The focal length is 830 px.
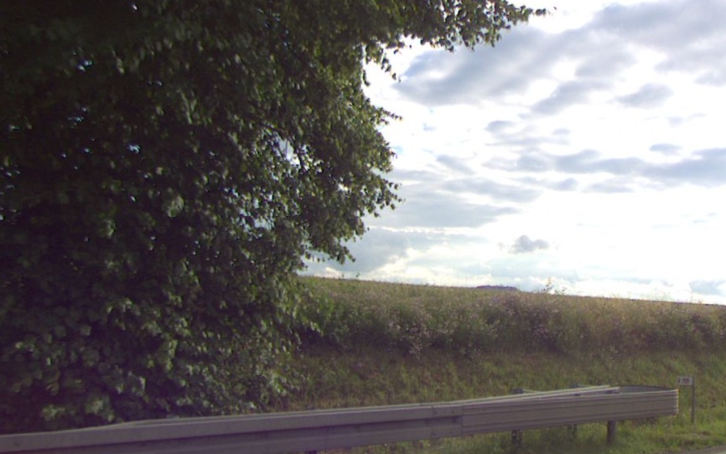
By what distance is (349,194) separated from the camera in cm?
1109

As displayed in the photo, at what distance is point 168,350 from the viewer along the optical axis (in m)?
8.66

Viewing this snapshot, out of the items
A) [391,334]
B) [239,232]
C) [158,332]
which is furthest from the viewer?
[391,334]

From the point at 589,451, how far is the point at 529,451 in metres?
0.71

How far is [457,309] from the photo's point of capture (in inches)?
583

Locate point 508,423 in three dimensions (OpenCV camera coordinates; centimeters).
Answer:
(152, 197, 837)

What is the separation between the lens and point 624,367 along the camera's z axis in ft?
51.2

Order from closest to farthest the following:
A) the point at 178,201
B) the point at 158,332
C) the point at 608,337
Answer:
the point at 178,201 → the point at 158,332 → the point at 608,337

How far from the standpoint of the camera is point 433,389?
12.4 metres

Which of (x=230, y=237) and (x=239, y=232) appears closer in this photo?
(x=230, y=237)

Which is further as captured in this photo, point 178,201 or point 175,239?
point 175,239

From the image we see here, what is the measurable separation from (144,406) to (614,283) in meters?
12.1

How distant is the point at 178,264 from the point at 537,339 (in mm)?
8548

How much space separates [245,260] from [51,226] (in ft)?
8.11

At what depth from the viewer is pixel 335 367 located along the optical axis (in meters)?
12.0

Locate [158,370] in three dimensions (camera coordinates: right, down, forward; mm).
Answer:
(-2190, 1493, 8942)

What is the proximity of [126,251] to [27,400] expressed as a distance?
1832 millimetres

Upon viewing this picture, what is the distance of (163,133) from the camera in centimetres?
867

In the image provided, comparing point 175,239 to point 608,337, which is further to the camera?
point 608,337

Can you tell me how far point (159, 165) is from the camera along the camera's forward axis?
8509mm

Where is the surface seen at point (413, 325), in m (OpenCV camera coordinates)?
(0.86, 1.59, 13.69)

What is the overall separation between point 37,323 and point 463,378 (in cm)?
716

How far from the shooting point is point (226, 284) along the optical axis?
958 cm
